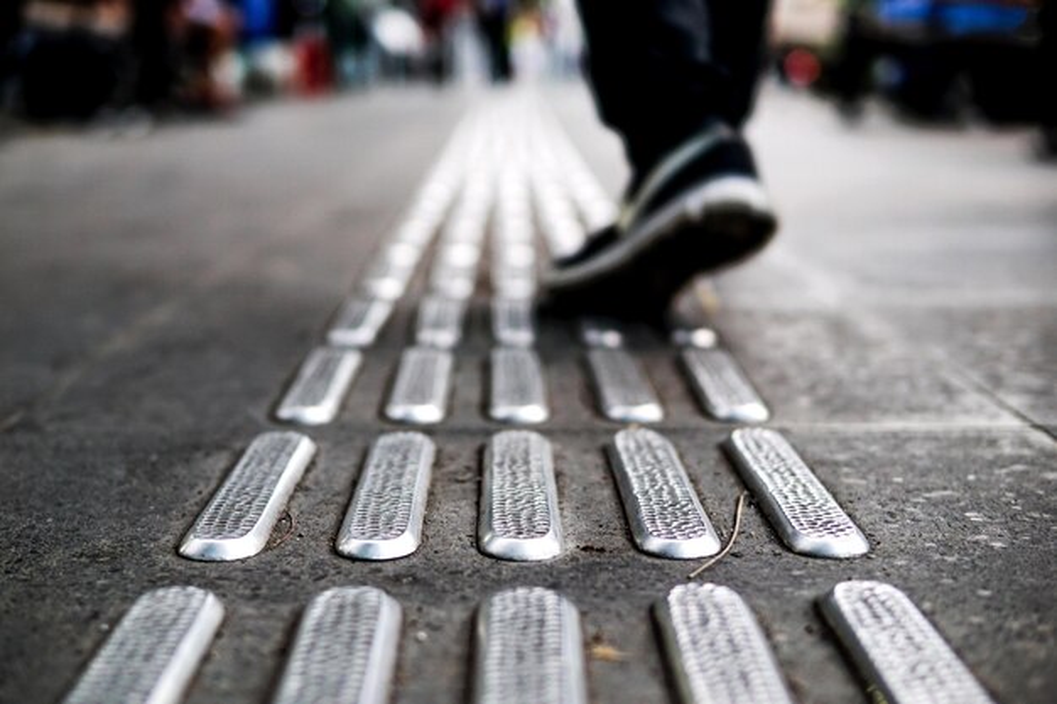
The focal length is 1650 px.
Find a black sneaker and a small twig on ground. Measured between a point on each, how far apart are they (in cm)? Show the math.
Black sneaker: pixel (669, 233), depth ≈ 127.2 cm
Small twig on ground: pixel (728, 542), depth ≈ 94.0 cm
Gap across the image ≈ 20.0 cm
Depth gap = 127.2 − 94.0 = 33.2 cm
Straight-line distance = √(gap across the image² + depth gap²) = √(20.0² + 33.2²) = 38.8 cm
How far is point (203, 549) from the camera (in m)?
0.926
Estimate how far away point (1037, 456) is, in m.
1.066
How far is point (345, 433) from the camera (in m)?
1.112
